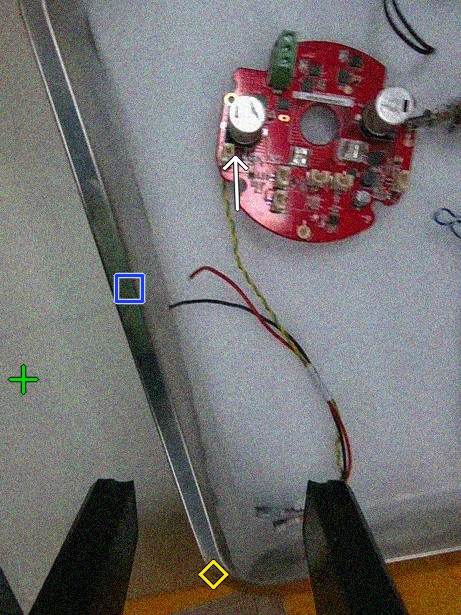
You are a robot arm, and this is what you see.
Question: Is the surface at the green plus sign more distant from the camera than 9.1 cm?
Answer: Yes.

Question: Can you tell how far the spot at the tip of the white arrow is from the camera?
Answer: 17.4 cm.

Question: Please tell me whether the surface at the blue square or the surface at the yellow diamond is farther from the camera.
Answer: The surface at the yellow diamond.

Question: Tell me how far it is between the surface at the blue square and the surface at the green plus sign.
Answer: 10.2 cm.

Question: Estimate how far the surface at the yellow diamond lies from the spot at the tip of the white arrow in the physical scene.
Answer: 22.4 cm.

